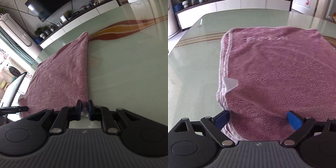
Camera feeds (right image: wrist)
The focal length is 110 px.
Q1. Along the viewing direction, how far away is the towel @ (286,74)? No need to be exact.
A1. 19cm

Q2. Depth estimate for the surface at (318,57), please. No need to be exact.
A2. 22cm

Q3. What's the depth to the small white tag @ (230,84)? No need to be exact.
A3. 18cm

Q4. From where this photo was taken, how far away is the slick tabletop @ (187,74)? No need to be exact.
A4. 21cm

